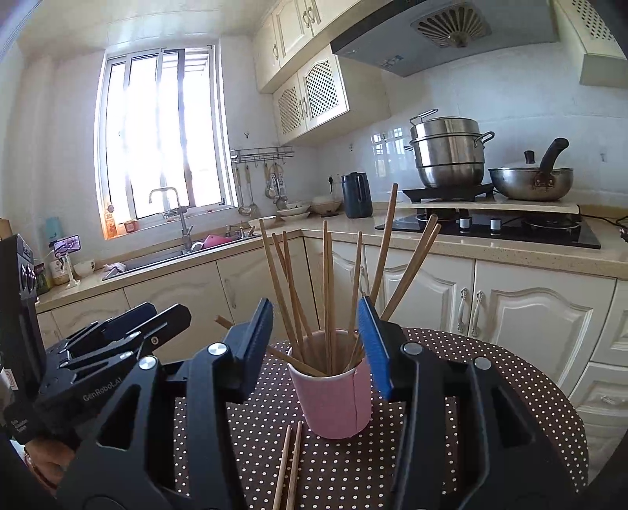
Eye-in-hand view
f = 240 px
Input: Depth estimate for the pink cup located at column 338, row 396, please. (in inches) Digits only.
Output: 7.3
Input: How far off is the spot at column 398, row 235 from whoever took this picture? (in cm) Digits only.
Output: 71.9
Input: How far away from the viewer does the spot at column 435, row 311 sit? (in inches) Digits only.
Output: 25.0
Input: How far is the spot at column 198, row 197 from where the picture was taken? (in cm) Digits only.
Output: 147.8
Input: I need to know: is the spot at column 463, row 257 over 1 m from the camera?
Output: no
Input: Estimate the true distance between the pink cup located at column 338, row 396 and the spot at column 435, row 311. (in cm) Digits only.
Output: 56.9
